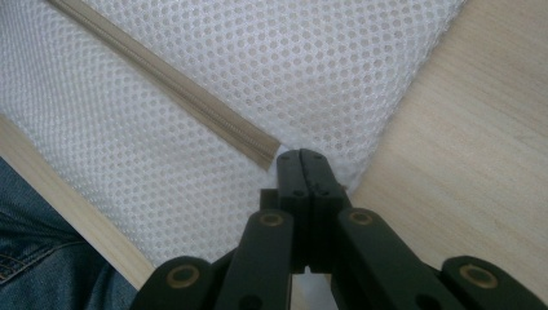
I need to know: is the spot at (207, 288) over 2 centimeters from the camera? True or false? True.
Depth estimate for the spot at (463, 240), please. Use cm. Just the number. 10.2
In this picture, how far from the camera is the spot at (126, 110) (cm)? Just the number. 12.4
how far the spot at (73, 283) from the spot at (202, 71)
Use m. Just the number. 0.197
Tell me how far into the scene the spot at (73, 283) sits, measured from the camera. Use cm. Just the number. 20.7
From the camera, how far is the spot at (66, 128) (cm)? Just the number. 13.4
